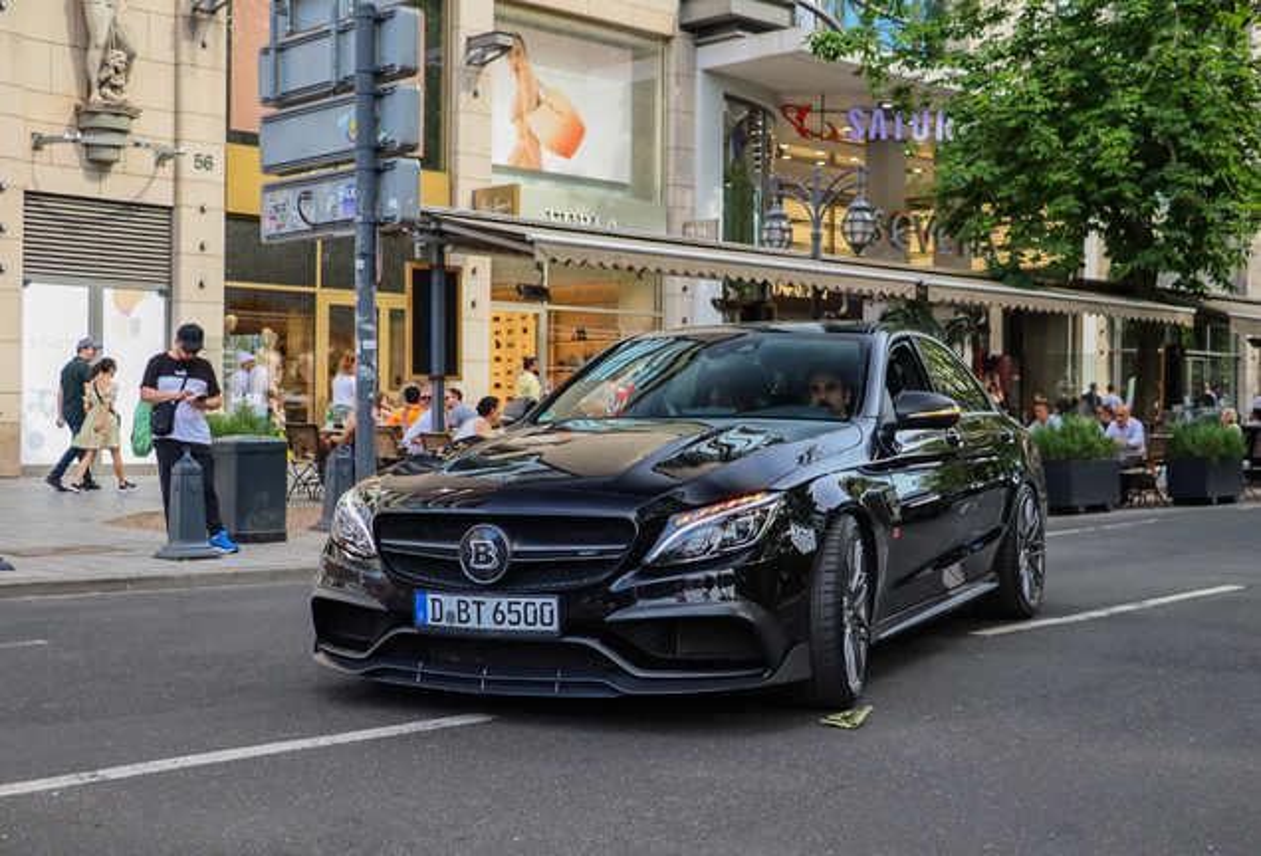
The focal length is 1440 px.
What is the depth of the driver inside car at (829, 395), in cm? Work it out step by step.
Opposite edges: (837, 373), (837, 418)
Physical span: about 19.3 cm
Span in pixels = 418 - 373 = 45 px
Depth = focal length * physical span / span in pixels = 1440 * 19.3 / 45 = 617.6 cm
